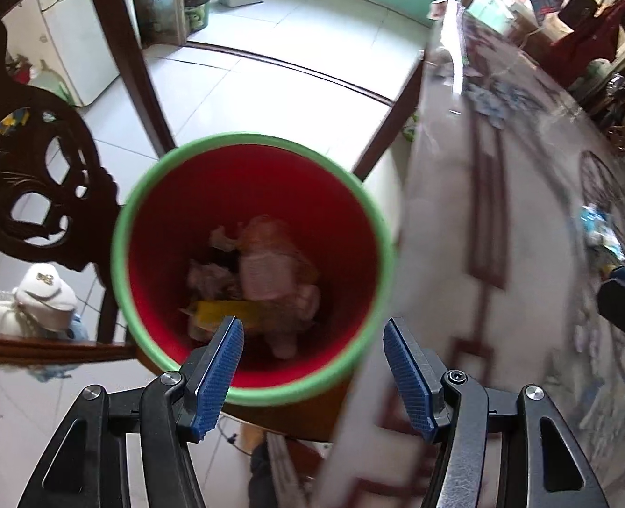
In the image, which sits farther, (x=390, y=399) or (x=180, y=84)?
(x=180, y=84)

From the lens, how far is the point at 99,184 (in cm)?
27.3

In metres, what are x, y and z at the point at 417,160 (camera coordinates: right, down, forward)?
(0.093, -0.082, 0.230)

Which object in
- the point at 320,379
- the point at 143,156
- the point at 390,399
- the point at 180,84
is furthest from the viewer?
the point at 180,84

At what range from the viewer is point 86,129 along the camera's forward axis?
222mm

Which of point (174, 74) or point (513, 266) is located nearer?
point (513, 266)

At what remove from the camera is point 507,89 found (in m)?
0.278

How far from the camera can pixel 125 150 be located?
928 mm

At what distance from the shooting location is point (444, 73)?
10.53 inches

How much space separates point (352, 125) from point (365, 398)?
3.932ft

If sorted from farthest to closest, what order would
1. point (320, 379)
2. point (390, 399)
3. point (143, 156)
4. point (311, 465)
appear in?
point (143, 156), point (311, 465), point (320, 379), point (390, 399)

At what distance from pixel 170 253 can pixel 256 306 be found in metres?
0.136

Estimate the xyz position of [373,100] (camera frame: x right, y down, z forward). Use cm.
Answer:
(29.9, -74.8, 123.6)

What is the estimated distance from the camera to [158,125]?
13.05 inches

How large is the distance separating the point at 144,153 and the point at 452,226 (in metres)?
1.137

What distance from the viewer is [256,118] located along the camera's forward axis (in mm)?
1072

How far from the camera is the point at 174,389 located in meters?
0.070

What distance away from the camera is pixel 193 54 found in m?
1.135

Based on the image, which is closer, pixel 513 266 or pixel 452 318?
pixel 452 318

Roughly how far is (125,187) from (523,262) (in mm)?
1155

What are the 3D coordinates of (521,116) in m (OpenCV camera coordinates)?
(0.268, -0.173, 0.262)

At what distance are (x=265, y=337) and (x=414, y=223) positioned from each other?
0.264m

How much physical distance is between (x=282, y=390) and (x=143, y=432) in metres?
0.156
